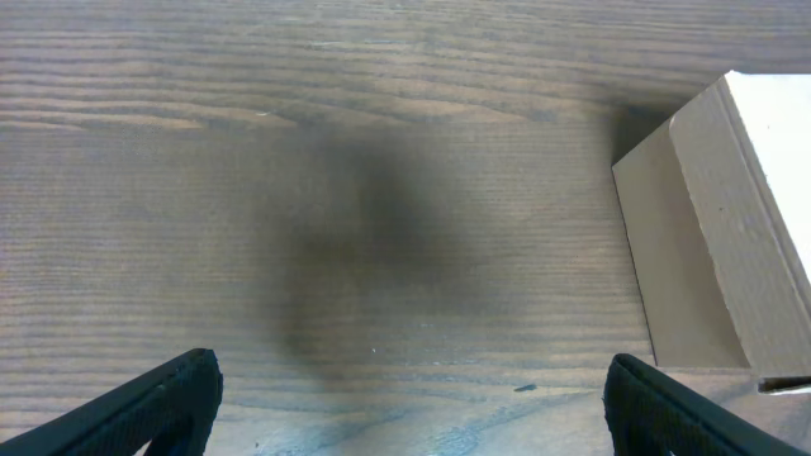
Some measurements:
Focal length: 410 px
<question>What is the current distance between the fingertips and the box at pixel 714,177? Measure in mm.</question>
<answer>roughly 190 mm</answer>
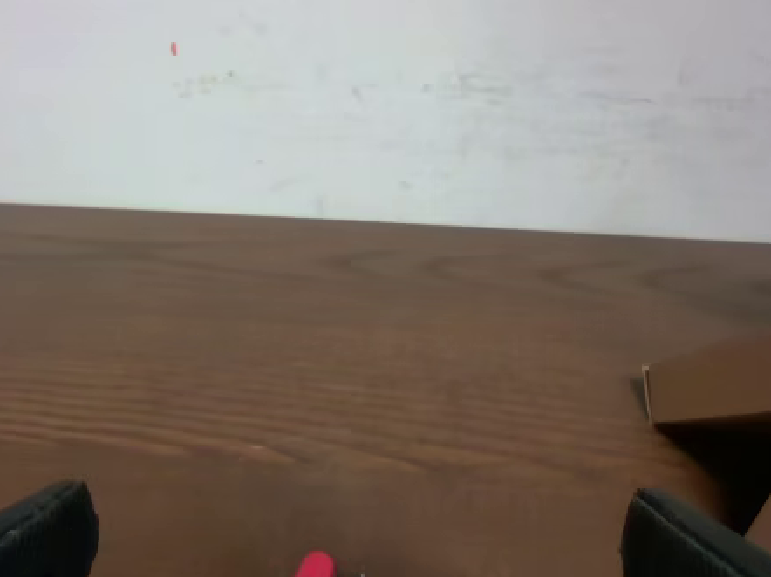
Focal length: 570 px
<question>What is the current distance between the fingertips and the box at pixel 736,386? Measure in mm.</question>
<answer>roughly 271 mm</answer>
